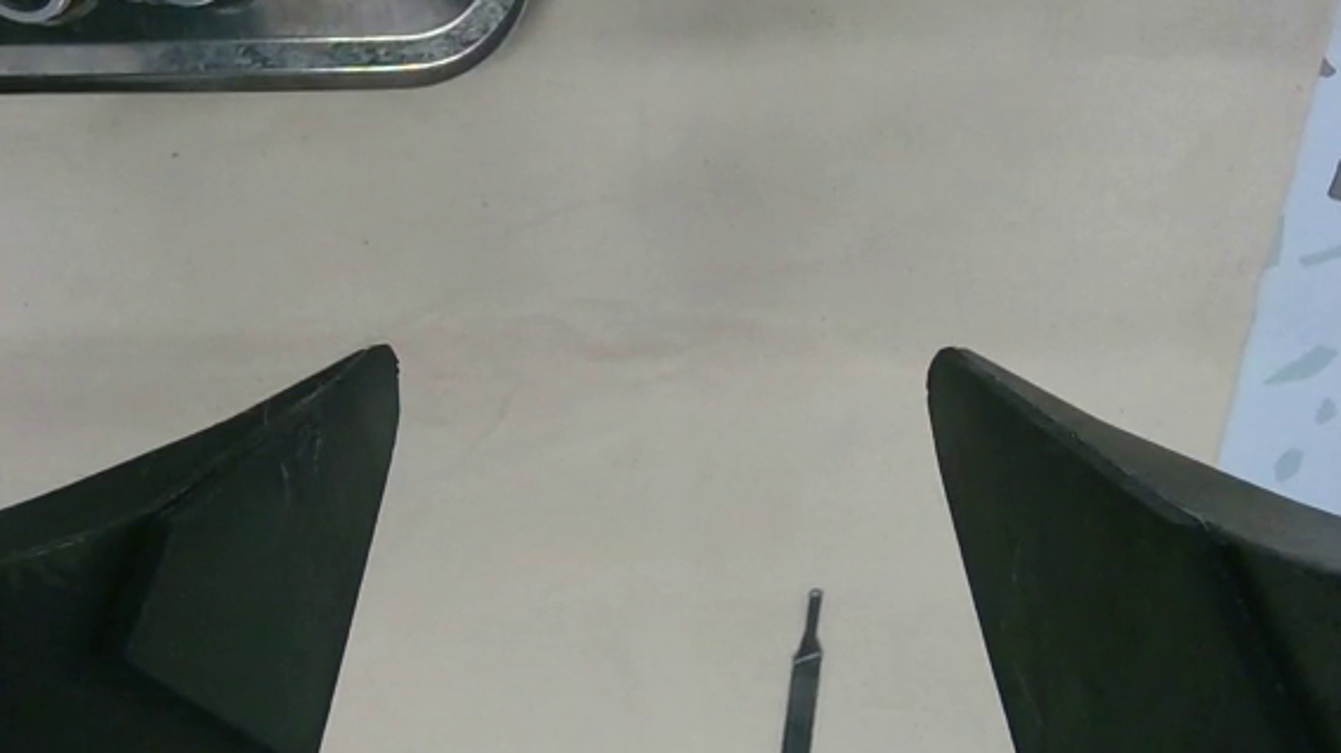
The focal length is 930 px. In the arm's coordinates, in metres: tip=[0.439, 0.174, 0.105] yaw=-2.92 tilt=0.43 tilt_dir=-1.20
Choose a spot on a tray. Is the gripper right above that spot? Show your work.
Tray: pixel (381, 5)
Going straight down, the gripper lands at: (690, 172)
Gap right in the image ≈ -0.072 m
Gap up in the image ≈ 0.041 m
Image right, in the arm's axes = (cos(yaw), sin(yaw)) = (cos(-2.92), sin(-2.92)) = (-0.976, -0.220)
Image up, in the arm's axes = (-sin(yaw), cos(yaw)) = (0.220, -0.976)
Move = gap right × image right + gap up × image up = -0.072 × (-0.976, -0.220) + 0.041 × (0.220, -0.976) = (0.079, -0.024) m
Goal = tip + move = (0.439, 0.174) + (0.079, -0.024) = (0.518, 0.150) m
Length of the move = √(0.079² + (-0.024)²) = 0.083 m
Lined up (within 0.02 m)? 0.083 ≥ 0.02, so no
